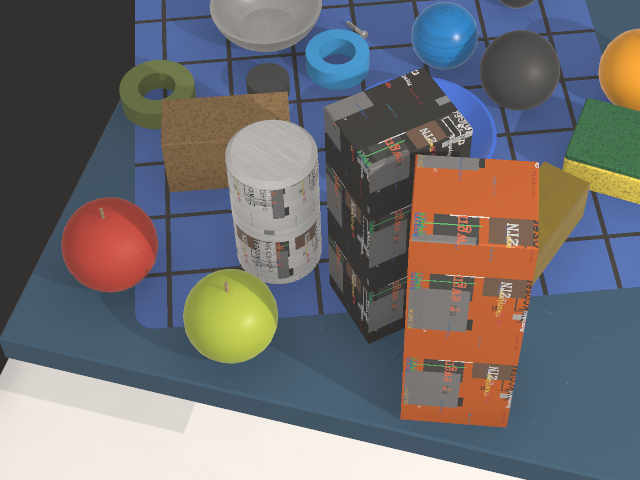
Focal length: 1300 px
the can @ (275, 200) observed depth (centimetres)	91.4
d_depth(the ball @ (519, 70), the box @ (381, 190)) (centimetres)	22.6
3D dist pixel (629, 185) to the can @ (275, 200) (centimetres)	29.7
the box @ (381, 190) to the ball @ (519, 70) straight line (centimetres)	27.8
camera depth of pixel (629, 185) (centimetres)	102.4
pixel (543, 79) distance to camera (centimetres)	105.8
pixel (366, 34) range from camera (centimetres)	115.7
